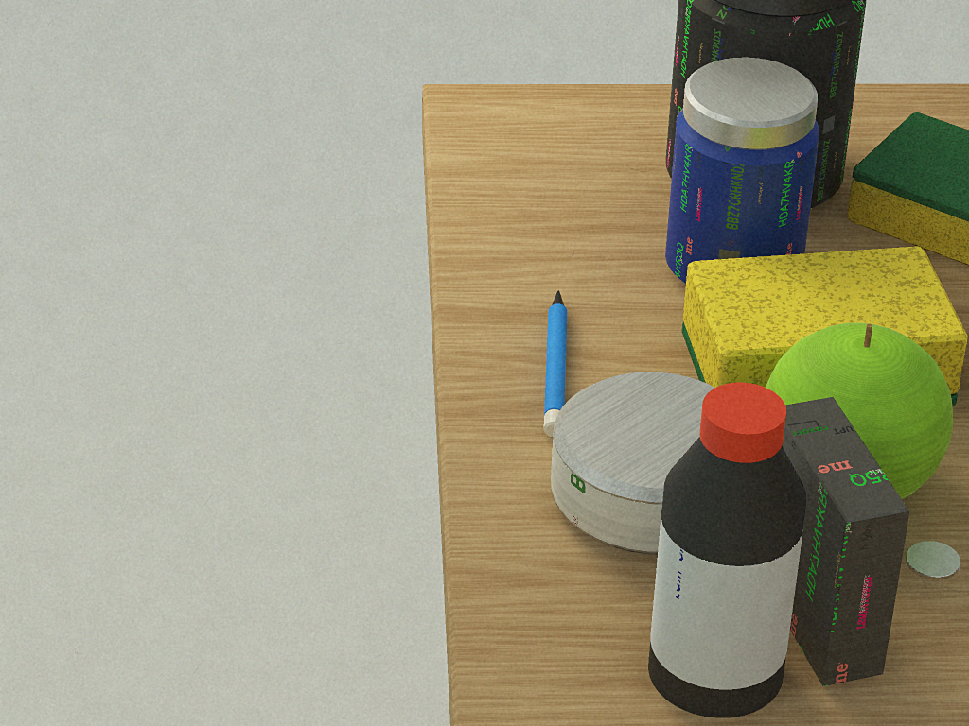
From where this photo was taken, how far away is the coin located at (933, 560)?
1051 millimetres

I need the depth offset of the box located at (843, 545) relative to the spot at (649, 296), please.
-248 millimetres

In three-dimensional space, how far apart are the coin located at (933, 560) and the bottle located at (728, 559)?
153 millimetres

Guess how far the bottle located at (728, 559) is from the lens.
930 millimetres

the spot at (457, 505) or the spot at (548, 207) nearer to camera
The spot at (457, 505)

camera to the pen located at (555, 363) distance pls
1139 millimetres

